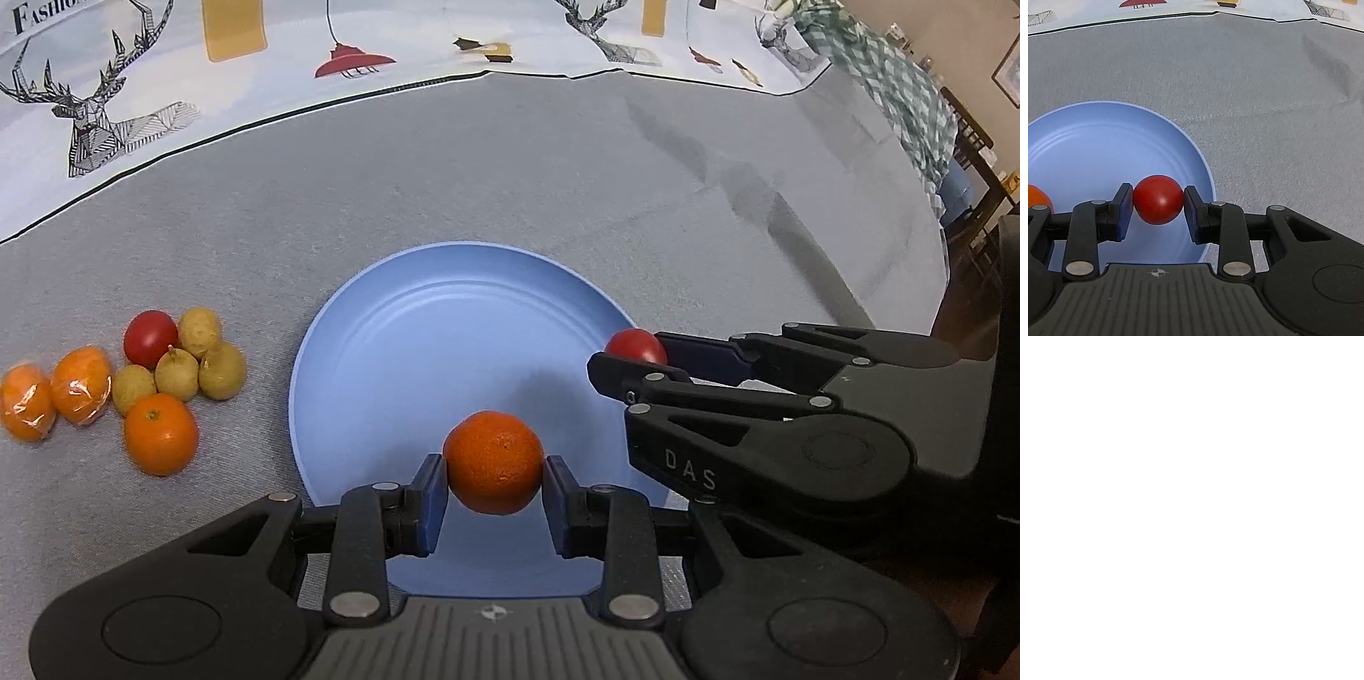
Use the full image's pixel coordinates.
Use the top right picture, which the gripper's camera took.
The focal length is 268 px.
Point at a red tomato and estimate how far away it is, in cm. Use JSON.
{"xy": [1159, 199], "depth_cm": 13.3}
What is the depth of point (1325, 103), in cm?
29.2
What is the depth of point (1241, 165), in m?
0.244
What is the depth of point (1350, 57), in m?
0.347
